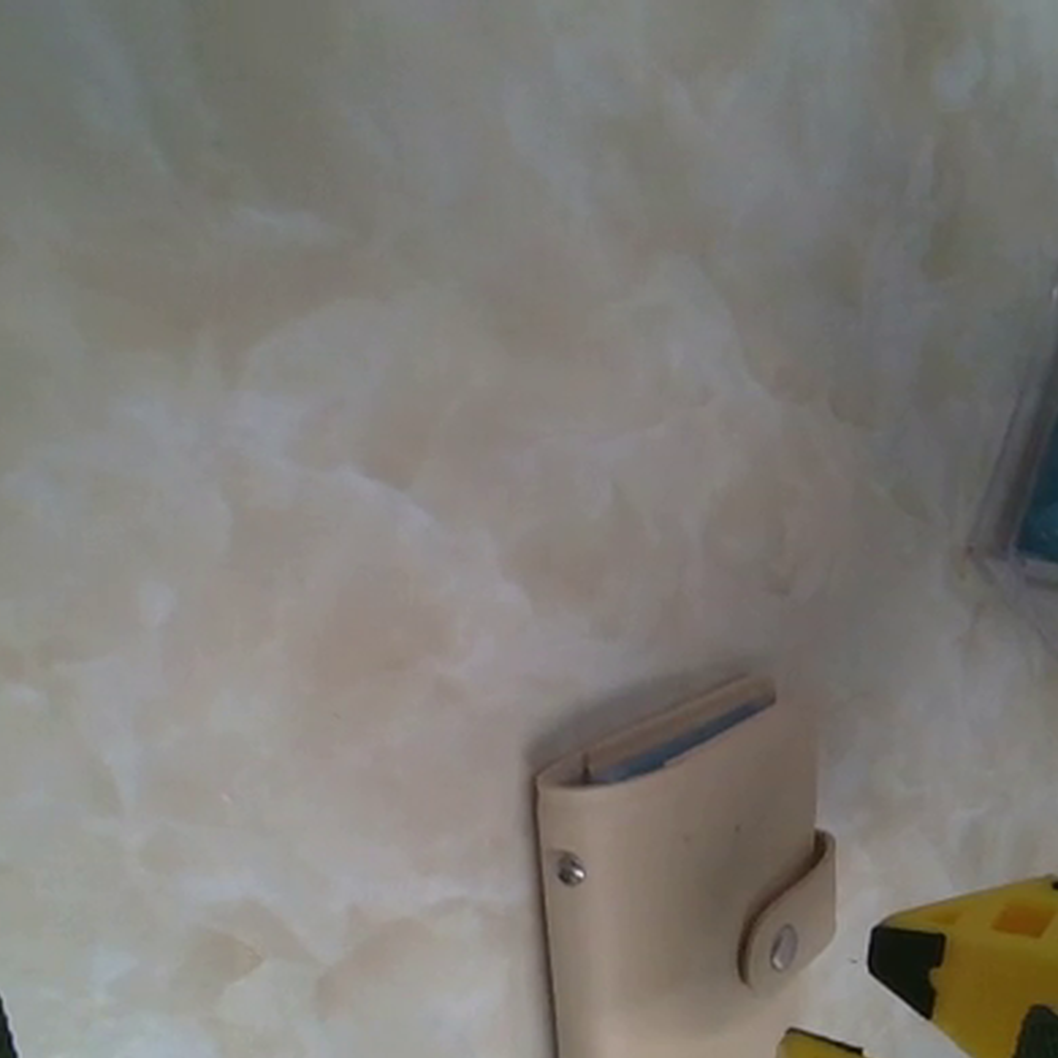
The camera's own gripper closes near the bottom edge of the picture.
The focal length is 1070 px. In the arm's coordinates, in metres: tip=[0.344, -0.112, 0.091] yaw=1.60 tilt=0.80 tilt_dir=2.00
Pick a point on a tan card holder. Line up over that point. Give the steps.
Tan card holder: at (687, 869)
Going straight down, the gripper lands at: (133, 833)
Offset right in the image ≈ 0.104 m
Offset up in the image ≈ -0.026 m
Image right, in the arm's axes = (cos(yaw), sin(yaw)) = (cos(1.60), sin(1.60)) = (-0.029, 1.000)
Image up, in the arm's axes = (-sin(yaw), cos(yaw)) = (-1.000, -0.029)
Move = offset right × image right + offset up × image up = 0.104 × (-0.029, 1.000) + (-0.026) × (-1.000, -0.029) = (0.023, 0.105) m
New position = tip + move = (0.344, -0.112) + (0.023, 0.105) = (0.367, -0.007) m
Distance to move = √(0.023² + 0.105²) = 0.107 m
Lined up already (within 0.02 m)? 0.107 ≥ 0.02, so no
